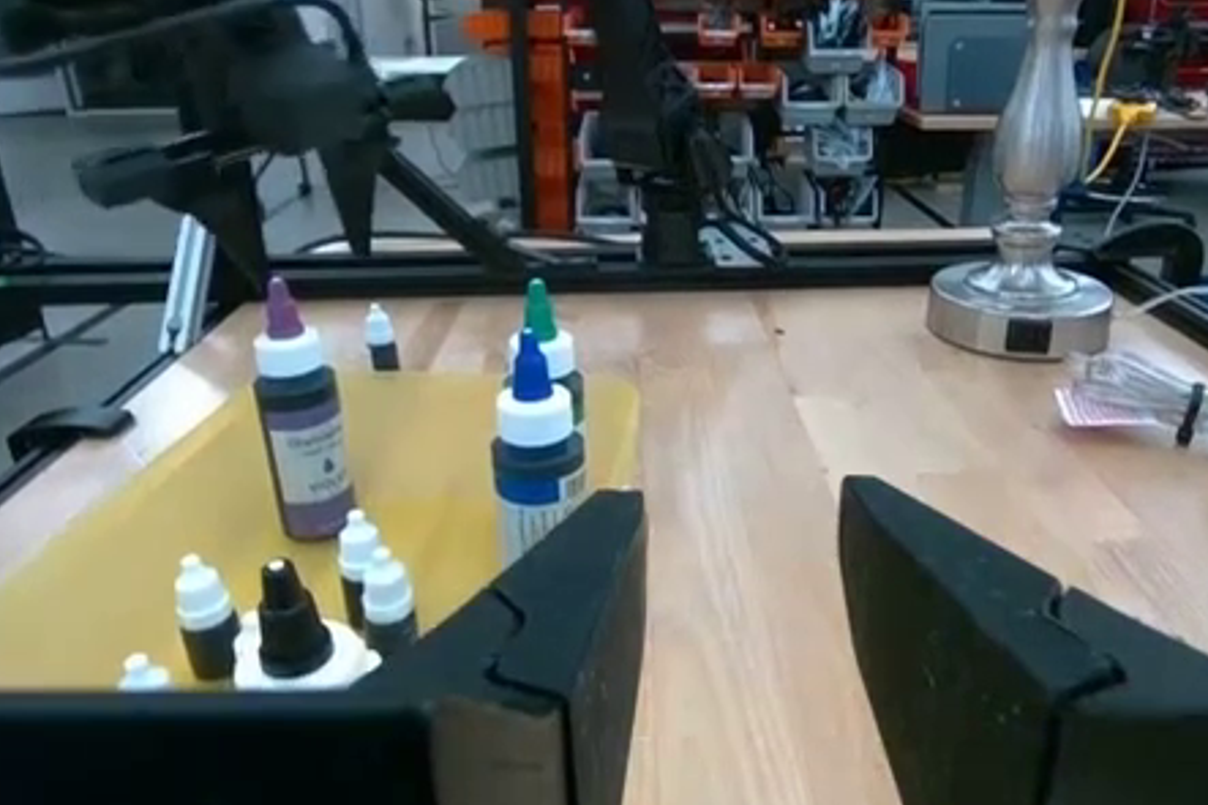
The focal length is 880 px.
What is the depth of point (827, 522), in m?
0.416
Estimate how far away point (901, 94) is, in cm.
220.0
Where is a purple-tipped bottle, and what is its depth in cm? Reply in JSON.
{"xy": [293, 377], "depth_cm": 37.3}
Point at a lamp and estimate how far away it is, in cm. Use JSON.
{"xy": [1015, 309], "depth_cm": 59.1}
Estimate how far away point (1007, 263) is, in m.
0.618
